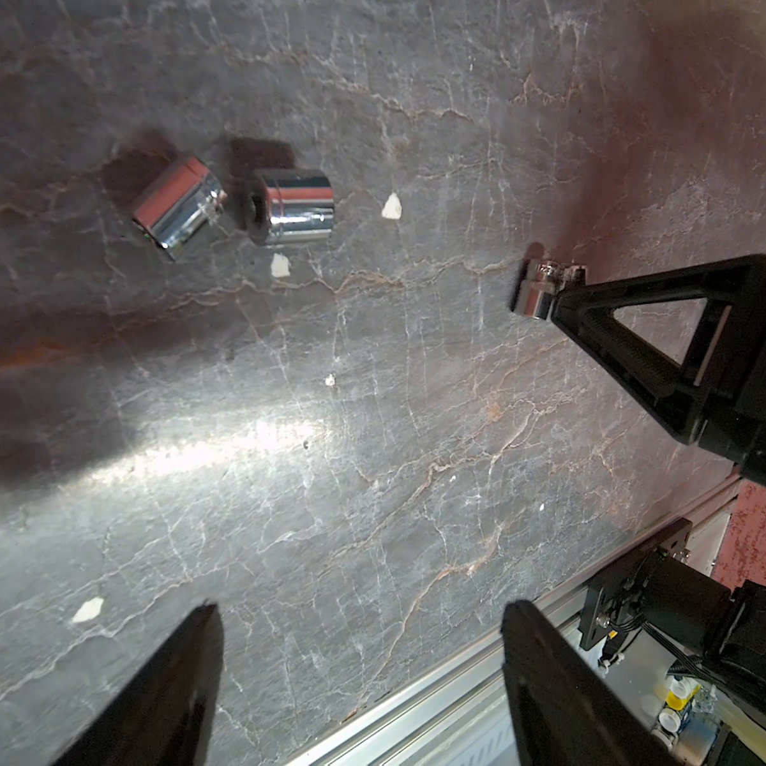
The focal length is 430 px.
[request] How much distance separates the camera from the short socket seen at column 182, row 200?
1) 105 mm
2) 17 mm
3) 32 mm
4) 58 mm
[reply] 1)
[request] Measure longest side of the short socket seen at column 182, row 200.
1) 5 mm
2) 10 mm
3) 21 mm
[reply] 3)
